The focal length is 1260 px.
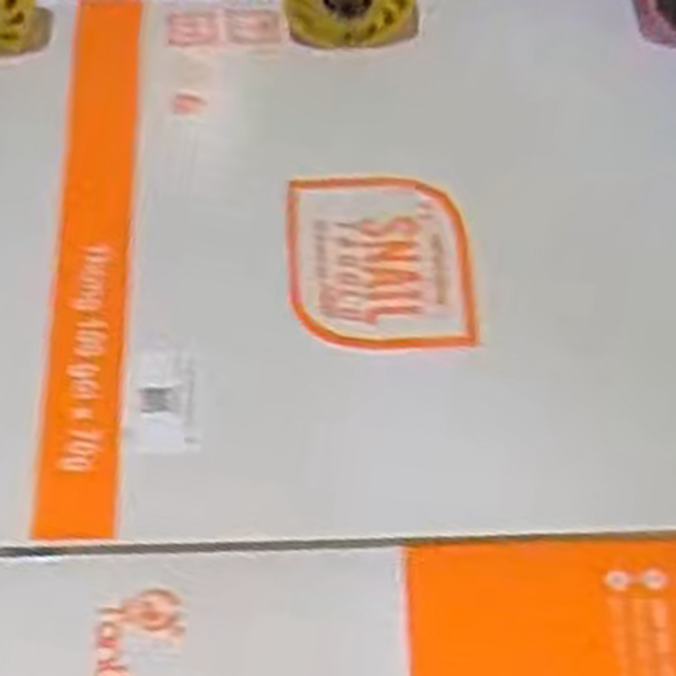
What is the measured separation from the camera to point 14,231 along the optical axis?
0.92 metres

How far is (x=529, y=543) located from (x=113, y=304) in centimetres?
25.5

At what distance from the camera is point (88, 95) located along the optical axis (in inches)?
29.88

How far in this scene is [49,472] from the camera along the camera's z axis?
0.63 m

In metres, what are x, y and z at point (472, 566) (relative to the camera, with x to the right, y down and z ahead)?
(0.065, 0.111, 0.605)

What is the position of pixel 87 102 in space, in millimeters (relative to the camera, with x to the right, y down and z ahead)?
(-150, -139, 755)

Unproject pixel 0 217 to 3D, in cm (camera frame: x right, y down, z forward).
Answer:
(-24.5, -8.7, 91.2)

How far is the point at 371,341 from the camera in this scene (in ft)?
2.25

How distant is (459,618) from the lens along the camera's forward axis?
59.3cm

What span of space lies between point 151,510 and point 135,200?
19.0cm

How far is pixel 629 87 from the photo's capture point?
808 mm

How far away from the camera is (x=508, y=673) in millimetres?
586

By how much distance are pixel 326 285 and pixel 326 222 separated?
0.126 feet

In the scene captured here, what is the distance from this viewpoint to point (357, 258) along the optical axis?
703 millimetres

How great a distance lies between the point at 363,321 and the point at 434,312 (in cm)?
3.9

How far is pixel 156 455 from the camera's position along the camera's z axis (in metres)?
0.64

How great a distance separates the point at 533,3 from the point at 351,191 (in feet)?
0.64
